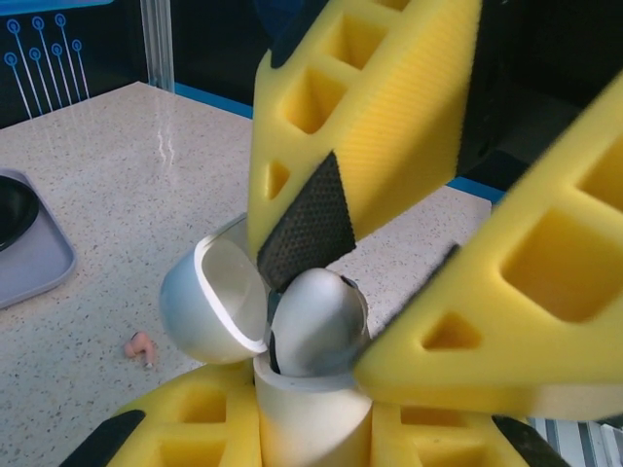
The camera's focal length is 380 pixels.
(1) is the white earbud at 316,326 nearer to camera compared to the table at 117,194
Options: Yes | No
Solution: Yes
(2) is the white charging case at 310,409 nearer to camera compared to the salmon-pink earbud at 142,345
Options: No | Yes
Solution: Yes
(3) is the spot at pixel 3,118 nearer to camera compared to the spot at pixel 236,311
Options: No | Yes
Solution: No
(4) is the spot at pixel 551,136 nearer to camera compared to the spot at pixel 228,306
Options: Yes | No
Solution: No
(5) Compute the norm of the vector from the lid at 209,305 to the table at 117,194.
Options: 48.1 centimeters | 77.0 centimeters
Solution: 48.1 centimeters
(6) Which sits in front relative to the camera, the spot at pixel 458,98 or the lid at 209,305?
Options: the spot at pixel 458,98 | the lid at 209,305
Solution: the lid at 209,305
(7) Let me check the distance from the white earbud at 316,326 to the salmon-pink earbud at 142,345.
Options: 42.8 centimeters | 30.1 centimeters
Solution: 30.1 centimeters
